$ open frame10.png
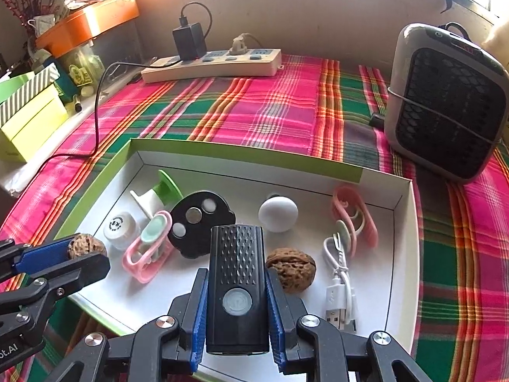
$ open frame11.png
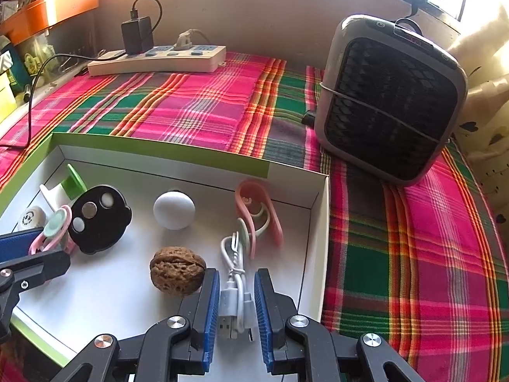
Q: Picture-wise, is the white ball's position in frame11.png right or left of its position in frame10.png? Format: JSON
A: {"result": "left"}
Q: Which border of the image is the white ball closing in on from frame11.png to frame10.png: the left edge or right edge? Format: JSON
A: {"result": "right edge"}
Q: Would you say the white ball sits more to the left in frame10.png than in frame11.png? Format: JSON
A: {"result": "no"}
